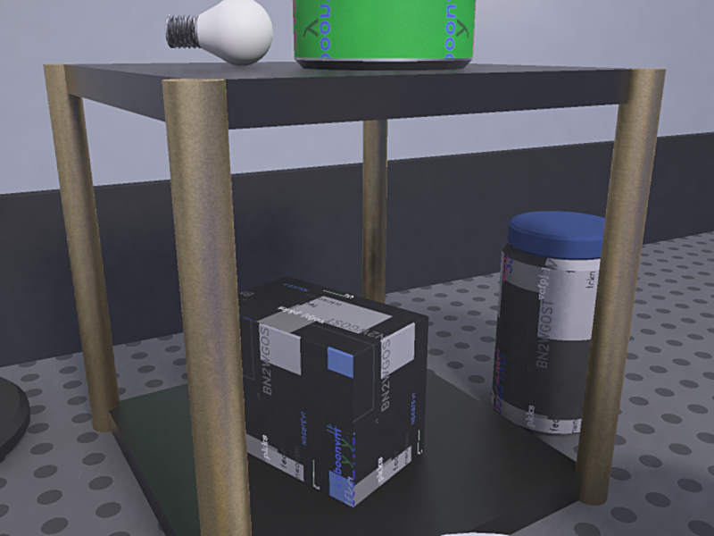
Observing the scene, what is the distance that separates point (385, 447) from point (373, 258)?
20.0 centimetres

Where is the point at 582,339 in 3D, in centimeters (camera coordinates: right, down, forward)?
(14.1, 4.5, 42.4)

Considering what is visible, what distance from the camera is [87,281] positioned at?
1.388 feet

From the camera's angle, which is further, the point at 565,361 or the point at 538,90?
the point at 565,361

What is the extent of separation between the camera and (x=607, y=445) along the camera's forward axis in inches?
14.63

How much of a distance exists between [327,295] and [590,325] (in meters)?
0.165

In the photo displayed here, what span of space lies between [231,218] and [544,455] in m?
0.272

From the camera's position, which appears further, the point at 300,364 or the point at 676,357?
the point at 676,357

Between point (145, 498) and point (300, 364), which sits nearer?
point (300, 364)

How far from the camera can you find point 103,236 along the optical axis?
2.348ft

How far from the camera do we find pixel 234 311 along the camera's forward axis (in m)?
0.227

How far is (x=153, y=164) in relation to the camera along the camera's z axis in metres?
3.343

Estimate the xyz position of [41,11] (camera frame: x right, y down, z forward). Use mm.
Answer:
(-1482, -1205, 3169)

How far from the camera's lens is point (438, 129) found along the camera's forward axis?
10.307 ft

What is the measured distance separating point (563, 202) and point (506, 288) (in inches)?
24.81

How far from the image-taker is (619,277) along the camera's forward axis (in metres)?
0.341

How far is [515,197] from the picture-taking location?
0.975m
